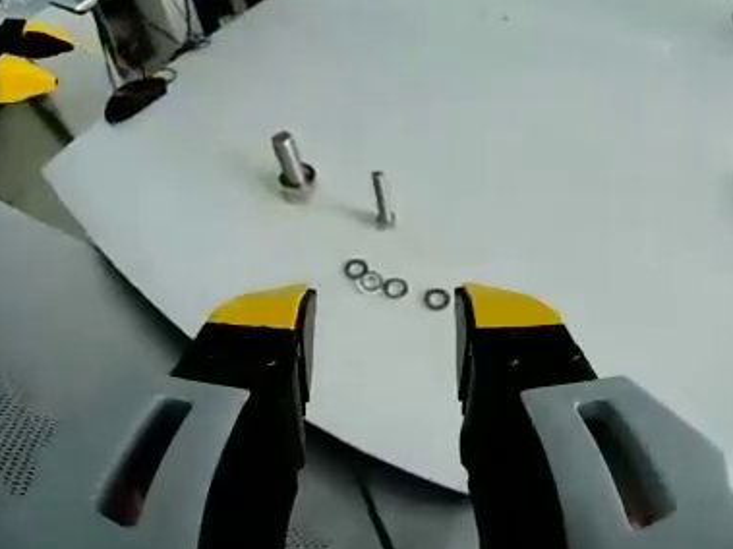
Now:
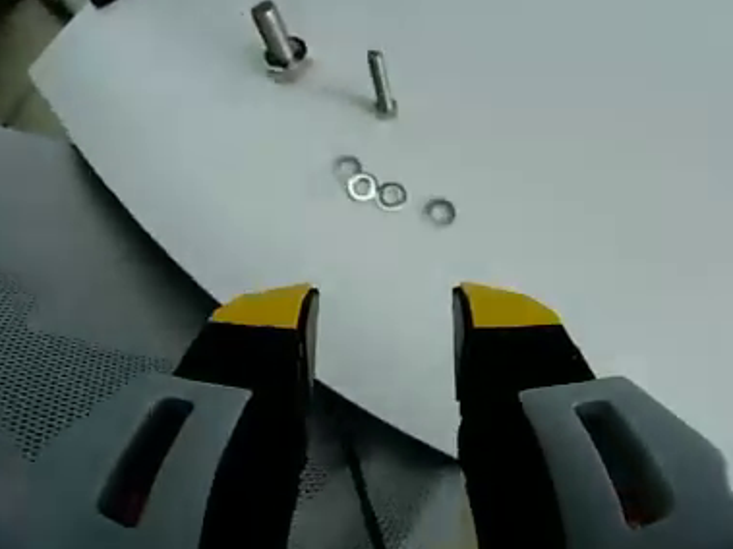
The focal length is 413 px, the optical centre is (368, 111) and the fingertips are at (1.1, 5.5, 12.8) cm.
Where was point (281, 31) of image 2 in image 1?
[295, 158]
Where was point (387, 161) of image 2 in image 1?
[390, 261]
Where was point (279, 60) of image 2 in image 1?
[291, 183]
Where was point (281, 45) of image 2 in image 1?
[295, 170]
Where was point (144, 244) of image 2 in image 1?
[167, 335]
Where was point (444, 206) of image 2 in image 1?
[440, 294]
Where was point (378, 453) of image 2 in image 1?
[393, 498]
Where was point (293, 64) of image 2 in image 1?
[304, 186]
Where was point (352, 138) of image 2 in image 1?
[358, 245]
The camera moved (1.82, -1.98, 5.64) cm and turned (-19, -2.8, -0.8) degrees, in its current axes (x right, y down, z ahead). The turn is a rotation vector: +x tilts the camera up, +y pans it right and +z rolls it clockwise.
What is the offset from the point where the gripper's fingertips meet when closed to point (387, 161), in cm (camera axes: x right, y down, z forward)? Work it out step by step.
Match in image 1: (390, 261)
Lens distortion: too large to triangulate
Depth by eye ≈ 26.8 cm
Right of the camera = (x - centre x) × depth / focal length = (387 - 368) × 26.8 / 413 = 1.2 cm
Down from the camera = (y - centre y) × depth / focal length = (161 - 111) × 26.8 / 413 = 3.2 cm
Offset = (right, down, depth) - fingertips = (1.2, 3.2, 26.8) - (1.1, 5.5, 12.8) = (0.1, -2.3, 14.0) cm
Would the fingertips close on that exact spot? no
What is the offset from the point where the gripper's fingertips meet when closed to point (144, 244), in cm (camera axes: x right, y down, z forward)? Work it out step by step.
Match in image 1: (167, 335)
Lens distortion: too large to triangulate
Depth by eye ≈ 26.8 cm
Right of the camera ≈ -17.1 cm
Down from the camera ≈ 10.2 cm
Offset = (right, down, depth) - fingertips = (-17.1, 10.2, 26.8) - (1.1, 5.5, 12.8) = (-18.2, 4.7, 14.0) cm
Would the fingertips close on that exact spot? no
